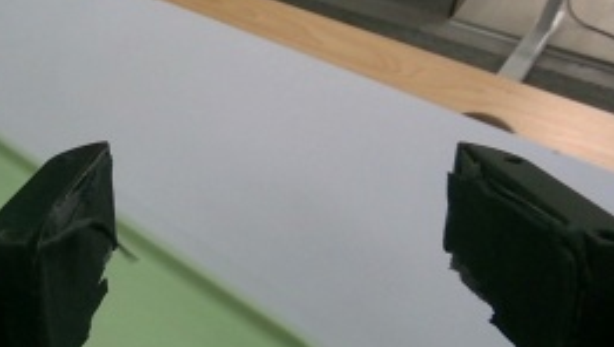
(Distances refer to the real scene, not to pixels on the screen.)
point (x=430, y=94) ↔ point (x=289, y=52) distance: 5.1 inches
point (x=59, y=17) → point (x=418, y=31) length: 54.2 inches
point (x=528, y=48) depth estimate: 62.6 inches
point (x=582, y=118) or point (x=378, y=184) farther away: Point (x=582, y=118)
